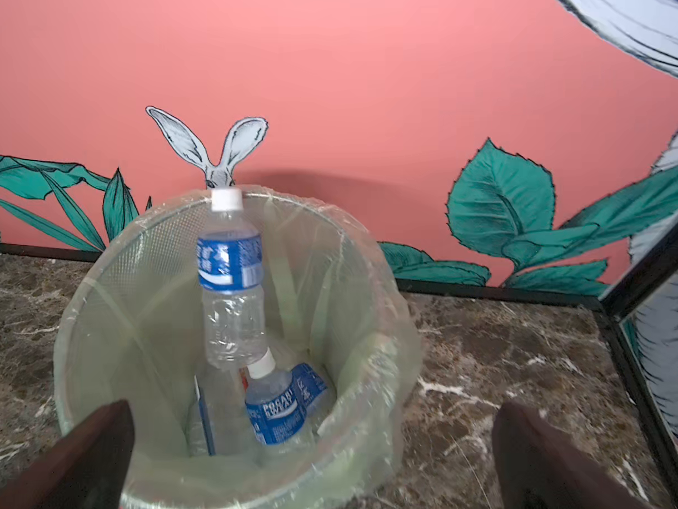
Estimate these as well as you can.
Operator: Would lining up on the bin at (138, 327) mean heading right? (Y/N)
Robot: N.
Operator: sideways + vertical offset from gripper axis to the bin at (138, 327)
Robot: Left 17.3 cm and down 18.7 cm.
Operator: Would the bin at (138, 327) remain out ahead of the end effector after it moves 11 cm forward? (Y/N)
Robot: Y.
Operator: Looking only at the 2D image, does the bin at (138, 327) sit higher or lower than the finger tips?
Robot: Higher.
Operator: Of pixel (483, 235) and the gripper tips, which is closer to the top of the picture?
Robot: Pixel (483, 235).
